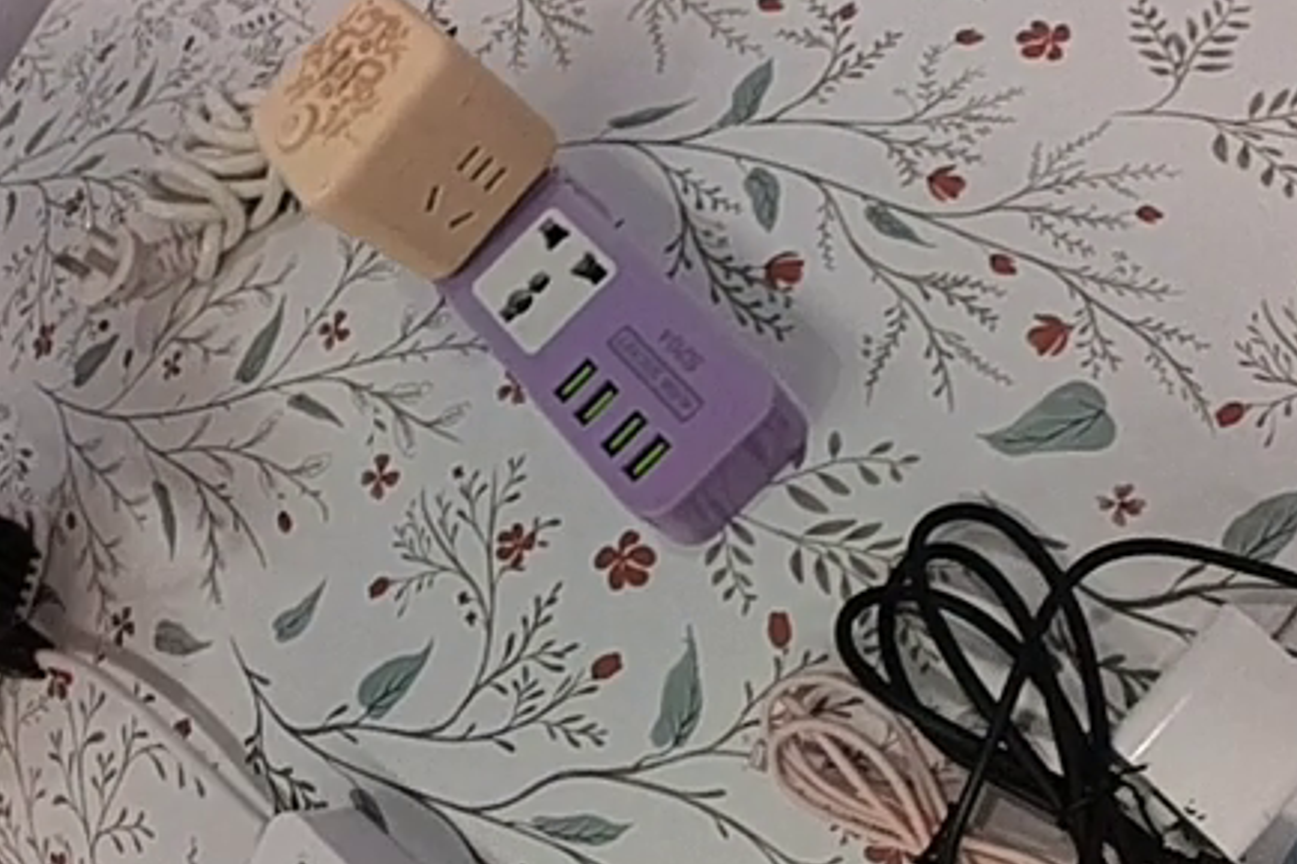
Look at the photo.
### How much jaw opening does the purple power strip require in metres? Leave out the unit.
0.05

### Report the point-to-point distance between the tan cube adapter at (x=392, y=136) and the purple power strip at (x=626, y=360). [metres] Leave out the unit.
0.08

